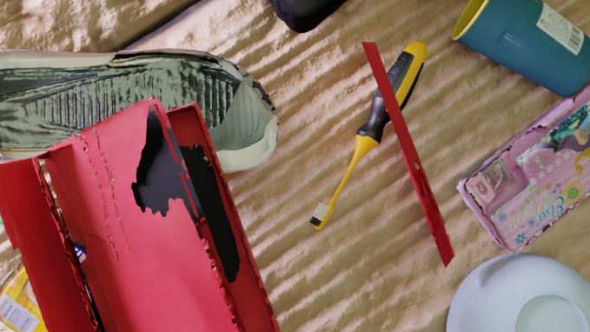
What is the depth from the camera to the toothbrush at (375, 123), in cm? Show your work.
Edges: (423, 42), (314, 225)
True size across the view ~ 19.6 cm
Size in pixels = sqrt((423 - 314)**2 + (225 - 42)**2) = 213 px
Focal length ~ 800 px
Distance = focal length * true size / size in pixels = 800 * 19.6 / 213 = 73.6 cm
